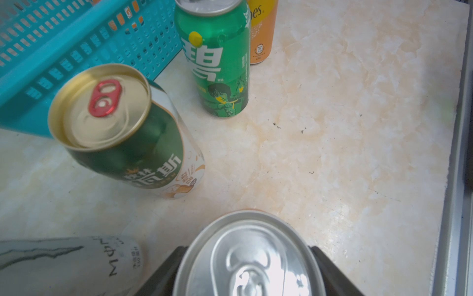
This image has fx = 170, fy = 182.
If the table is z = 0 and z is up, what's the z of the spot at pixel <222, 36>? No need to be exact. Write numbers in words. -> ten centimetres
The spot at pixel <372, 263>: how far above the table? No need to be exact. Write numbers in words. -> zero centimetres
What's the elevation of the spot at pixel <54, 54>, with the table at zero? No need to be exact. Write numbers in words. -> ten centimetres
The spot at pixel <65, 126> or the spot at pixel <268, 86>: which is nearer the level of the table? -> the spot at pixel <268, 86>
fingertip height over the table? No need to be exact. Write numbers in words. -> eight centimetres
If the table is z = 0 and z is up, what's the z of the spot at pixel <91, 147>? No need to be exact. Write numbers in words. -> eleven centimetres
